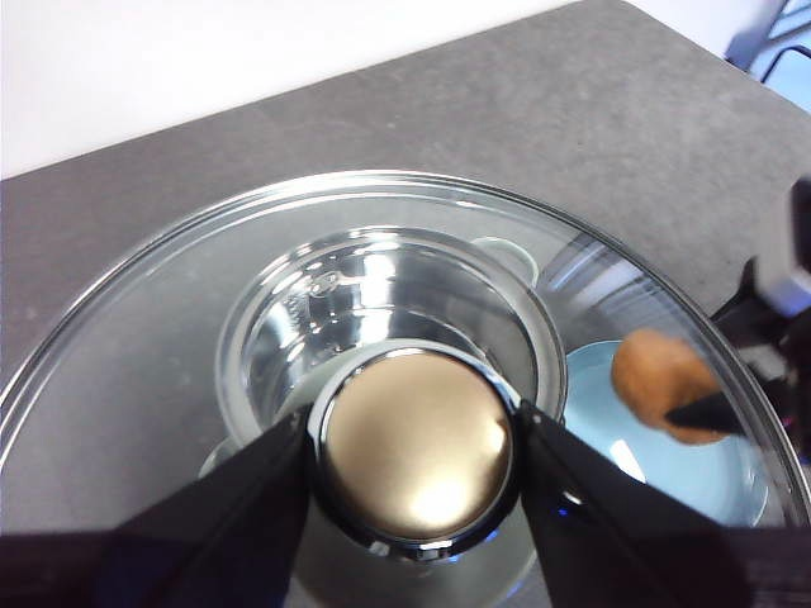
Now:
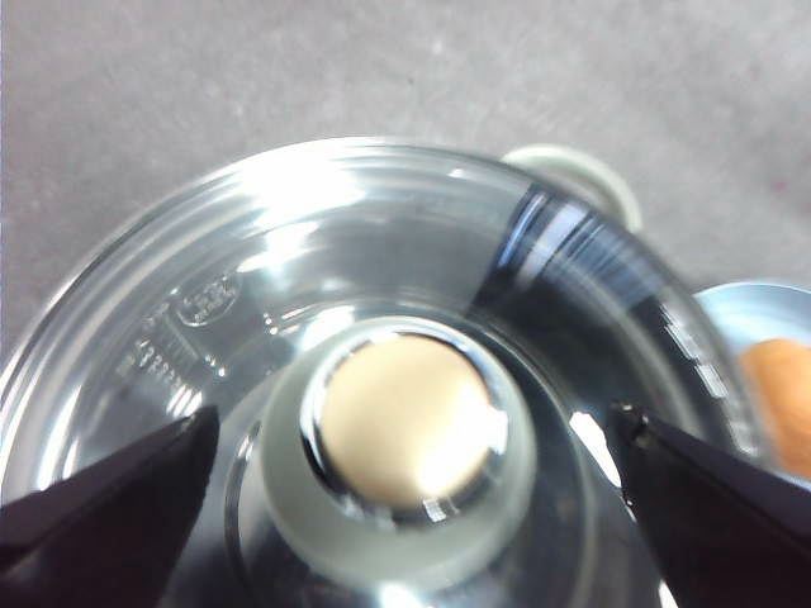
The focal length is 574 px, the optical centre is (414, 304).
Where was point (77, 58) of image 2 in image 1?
[257, 169]
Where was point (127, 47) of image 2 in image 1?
[285, 167]
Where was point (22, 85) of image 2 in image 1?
[223, 179]
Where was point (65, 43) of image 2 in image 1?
[250, 160]
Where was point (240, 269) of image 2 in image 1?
[341, 267]
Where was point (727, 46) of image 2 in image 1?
[660, 207]
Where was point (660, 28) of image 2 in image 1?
[616, 192]
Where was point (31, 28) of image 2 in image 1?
[232, 149]
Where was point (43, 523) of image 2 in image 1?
on the gripper
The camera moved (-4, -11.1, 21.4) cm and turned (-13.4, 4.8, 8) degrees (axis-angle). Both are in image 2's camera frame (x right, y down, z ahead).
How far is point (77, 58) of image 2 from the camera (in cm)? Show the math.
Match in image 1: (257, 169)
Lens distortion: small
Without the rotation = (257, 169) rotated by (13.4, -4.8, -8) degrees = (158, 41)
Shift in x = 158 - 77 = 81 px
Pixels from centre = 158 - 414 = -256 px
Depth = (focal length * move right - pixels from centre * move ahead) / shift = (574 * (-4) - (-256) * 21.4) / 81 = (-2296 - (-5478.4)) / 81 = 3182.4 / 81 = 39.3 cm
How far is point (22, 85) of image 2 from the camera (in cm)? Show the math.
Match in image 1: (223, 179)
Lens distortion: small
Without the rotation = (223, 179) rotated by (13.4, -4.8, -8) degrees = (122, 57)
Shift in x = 122 - 22 = 100 px
Pixels from centre = 122 - 414 = -292 px
Depth = (focal length * move right - pixels from centre * move ahead) / shift = (574 * (-4) - (-292) * 21.4) / 100 = (-2296 - (-6248.8)) / 100 = 3952.8 / 100 = 39.5 cm
